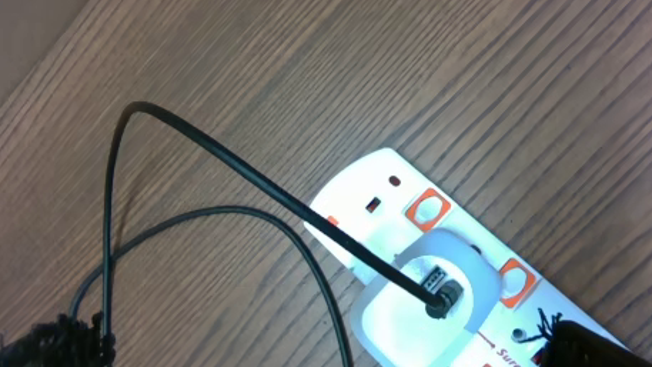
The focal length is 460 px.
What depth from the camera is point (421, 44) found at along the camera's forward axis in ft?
0.916

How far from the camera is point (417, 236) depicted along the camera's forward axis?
0.242 m

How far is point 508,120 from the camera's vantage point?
0.260 metres

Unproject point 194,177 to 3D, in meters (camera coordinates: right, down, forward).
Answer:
(-0.089, -0.004, 0.313)

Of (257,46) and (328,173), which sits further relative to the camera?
(257,46)

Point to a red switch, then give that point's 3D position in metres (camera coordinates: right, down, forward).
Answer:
[515,286], at (0.093, 0.050, 0.227)

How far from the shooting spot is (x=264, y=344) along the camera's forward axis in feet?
0.939

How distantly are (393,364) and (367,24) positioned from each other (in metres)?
0.198

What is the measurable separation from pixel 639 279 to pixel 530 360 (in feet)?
0.241

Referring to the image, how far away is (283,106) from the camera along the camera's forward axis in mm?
300

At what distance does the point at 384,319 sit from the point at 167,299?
16.5 cm

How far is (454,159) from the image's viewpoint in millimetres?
266

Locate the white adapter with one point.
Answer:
(415, 307)

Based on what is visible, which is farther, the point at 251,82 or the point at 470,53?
the point at 251,82

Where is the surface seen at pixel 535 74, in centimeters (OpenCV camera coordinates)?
(11.8, -6.1, 25.9)

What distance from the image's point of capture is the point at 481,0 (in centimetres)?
27.2

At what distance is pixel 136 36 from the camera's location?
34.1 cm

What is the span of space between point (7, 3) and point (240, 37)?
0.168 meters

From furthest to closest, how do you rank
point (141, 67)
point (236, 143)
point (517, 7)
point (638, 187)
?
point (141, 67) > point (236, 143) > point (517, 7) > point (638, 187)
